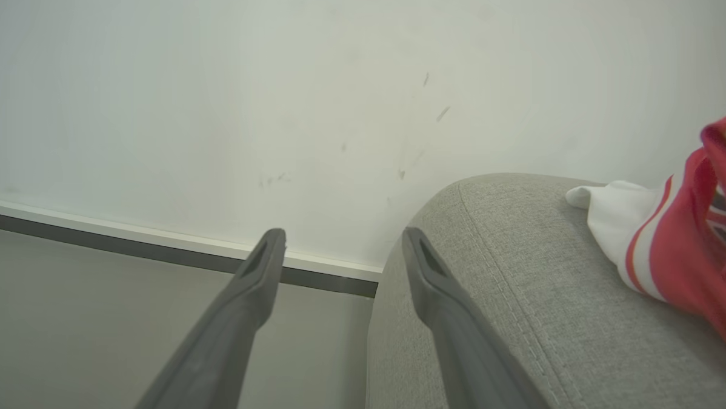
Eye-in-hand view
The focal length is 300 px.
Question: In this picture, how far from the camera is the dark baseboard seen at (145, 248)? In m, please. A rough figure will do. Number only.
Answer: 0.50

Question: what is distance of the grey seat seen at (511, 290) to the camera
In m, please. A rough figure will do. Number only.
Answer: 0.15

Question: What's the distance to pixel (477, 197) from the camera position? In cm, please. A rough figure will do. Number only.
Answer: 23

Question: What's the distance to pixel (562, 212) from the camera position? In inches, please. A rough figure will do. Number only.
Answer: 8

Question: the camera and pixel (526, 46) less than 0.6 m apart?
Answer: Yes

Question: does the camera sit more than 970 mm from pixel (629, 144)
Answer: No

